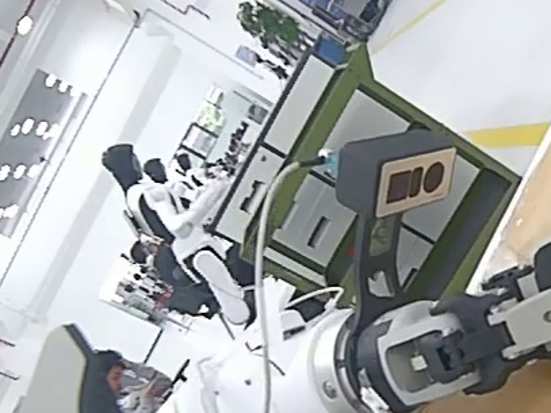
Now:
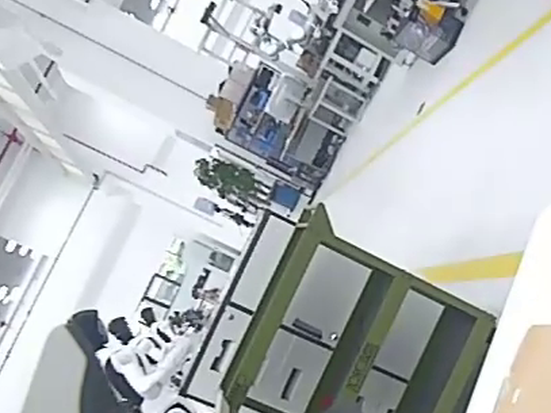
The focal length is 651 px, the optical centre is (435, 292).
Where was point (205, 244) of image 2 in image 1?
[244, 96]
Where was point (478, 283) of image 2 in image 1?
[519, 149]
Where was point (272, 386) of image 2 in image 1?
[300, 232]
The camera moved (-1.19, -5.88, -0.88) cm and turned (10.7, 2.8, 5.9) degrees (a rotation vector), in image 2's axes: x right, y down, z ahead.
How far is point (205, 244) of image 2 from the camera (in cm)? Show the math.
Same point in image 1: (244, 96)
Lens distortion: small
Corrected for the turn = (244, 96) rotated by (-10.7, -2.8, -5.9) degrees = (203, 242)
Parallax in x = 203 - 205 = -2 px, too small to triangulate
Estimated depth: about 617.8 cm
